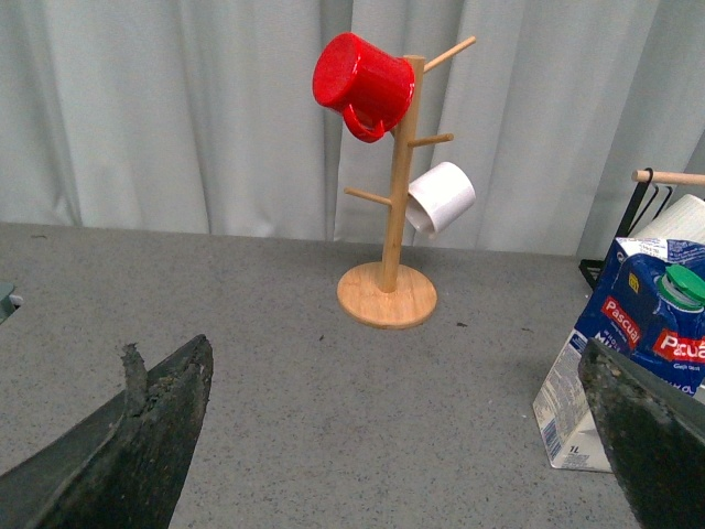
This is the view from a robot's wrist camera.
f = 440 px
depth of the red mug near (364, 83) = 14.9 in
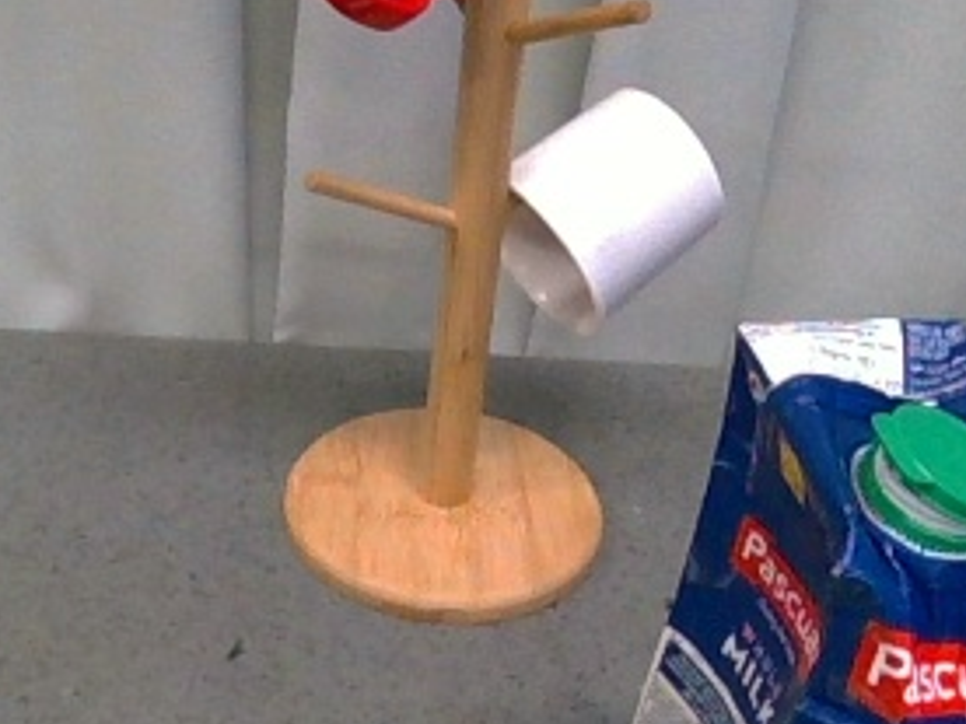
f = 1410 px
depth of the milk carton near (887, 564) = 10.8 in
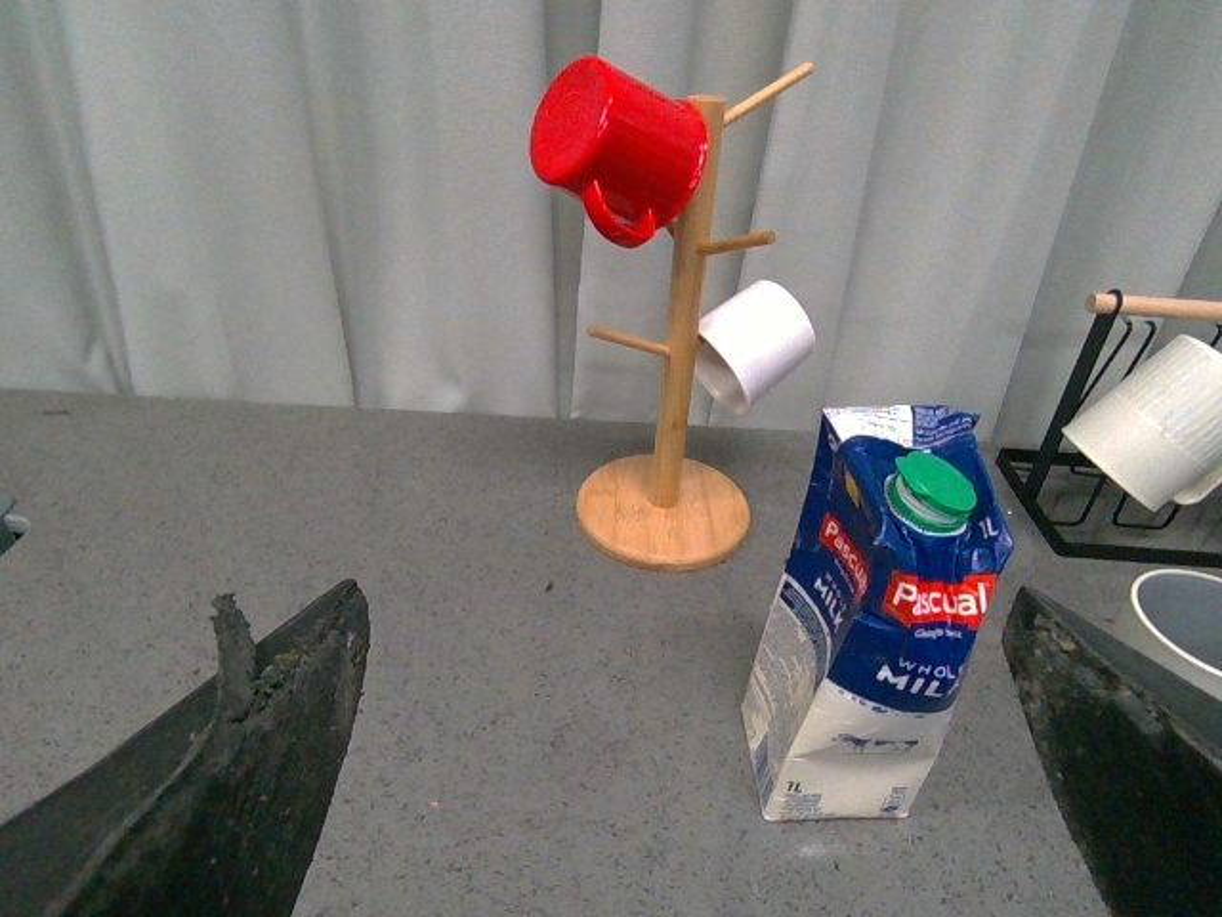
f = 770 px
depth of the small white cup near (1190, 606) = 16.2 in
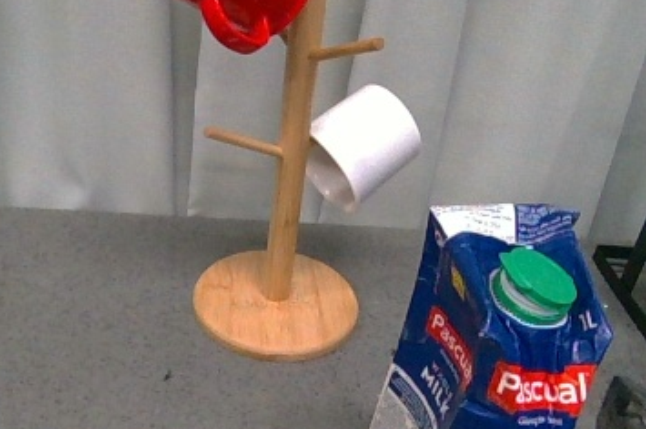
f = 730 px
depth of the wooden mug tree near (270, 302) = 22.5 in
